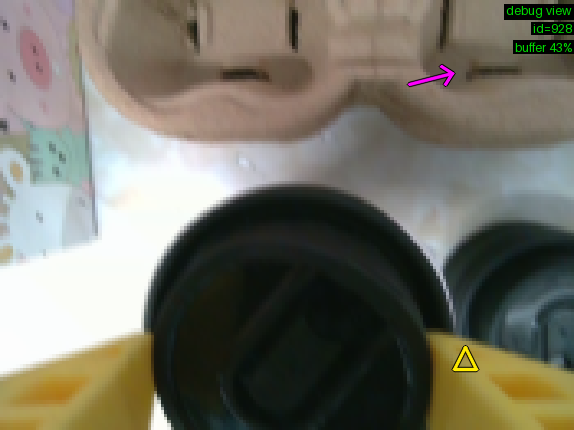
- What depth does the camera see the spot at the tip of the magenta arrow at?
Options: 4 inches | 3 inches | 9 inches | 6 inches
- 6 inches
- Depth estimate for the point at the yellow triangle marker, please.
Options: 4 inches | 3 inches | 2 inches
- 3 inches
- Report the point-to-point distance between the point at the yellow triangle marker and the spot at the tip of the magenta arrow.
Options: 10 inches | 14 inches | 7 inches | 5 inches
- 5 inches
